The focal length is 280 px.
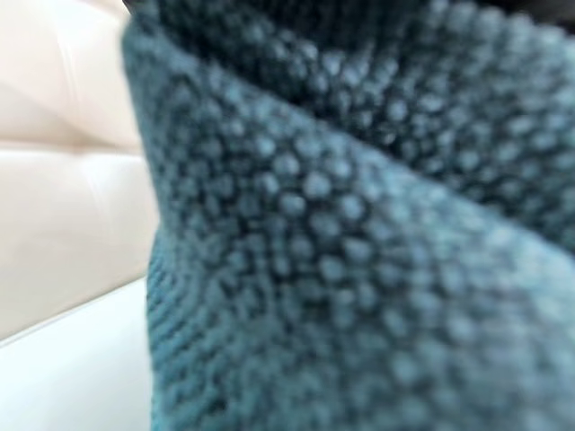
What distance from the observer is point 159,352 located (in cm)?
7.3

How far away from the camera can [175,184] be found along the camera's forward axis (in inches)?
2.46

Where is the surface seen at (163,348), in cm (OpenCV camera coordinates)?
(-3.4, 3.0, 7.3)

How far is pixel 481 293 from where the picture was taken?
0.157 ft

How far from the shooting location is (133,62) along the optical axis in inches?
2.71

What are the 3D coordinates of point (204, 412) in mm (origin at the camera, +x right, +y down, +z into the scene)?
(-21, 41, 64)

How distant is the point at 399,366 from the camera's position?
4.8 cm

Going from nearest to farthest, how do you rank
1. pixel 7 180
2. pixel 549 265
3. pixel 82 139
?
pixel 549 265 < pixel 7 180 < pixel 82 139

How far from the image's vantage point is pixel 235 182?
5.7 cm

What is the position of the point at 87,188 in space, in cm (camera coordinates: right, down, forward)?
(-24.6, -5.2, 33.5)

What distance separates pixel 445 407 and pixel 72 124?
0.420 m

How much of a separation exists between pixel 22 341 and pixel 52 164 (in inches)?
7.10

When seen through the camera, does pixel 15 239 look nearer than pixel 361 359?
No

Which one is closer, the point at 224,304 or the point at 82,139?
the point at 224,304

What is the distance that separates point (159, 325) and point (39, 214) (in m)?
0.314

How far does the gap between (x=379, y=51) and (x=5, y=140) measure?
14.20 inches

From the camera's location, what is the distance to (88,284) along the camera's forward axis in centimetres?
33.2

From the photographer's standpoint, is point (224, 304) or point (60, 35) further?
point (60, 35)

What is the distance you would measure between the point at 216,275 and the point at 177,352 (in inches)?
1.00

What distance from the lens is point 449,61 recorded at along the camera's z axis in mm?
53

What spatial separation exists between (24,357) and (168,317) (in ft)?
0.941

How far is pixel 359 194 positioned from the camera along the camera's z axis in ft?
0.172

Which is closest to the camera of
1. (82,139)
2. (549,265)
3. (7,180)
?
(549,265)
